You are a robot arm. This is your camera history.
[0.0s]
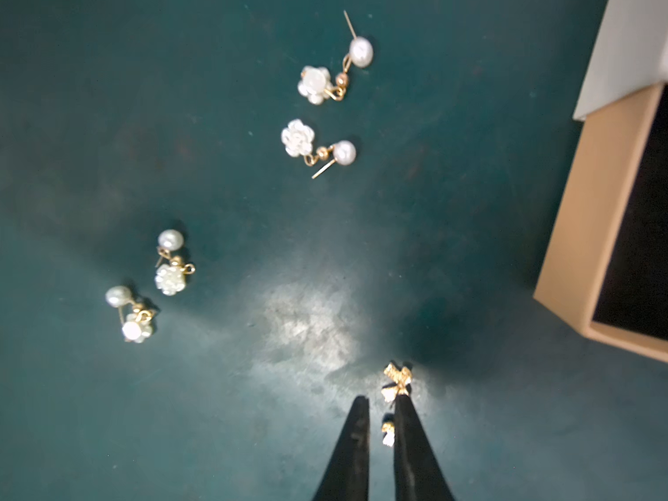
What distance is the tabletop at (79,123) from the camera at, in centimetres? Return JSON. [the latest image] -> {"answer_cm": 14.0}
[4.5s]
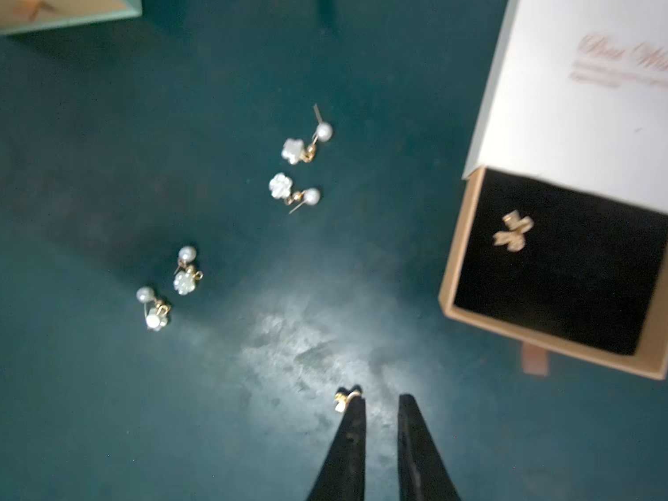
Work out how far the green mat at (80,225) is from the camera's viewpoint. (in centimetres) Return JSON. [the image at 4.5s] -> {"answer_cm": 20.4}
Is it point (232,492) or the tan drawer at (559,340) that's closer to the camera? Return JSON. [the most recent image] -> {"answer": "tan drawer at (559,340)"}
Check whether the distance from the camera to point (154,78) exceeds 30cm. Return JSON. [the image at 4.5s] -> {"answer": false}
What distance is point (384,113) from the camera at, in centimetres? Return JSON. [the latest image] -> {"answer_cm": 15.8}
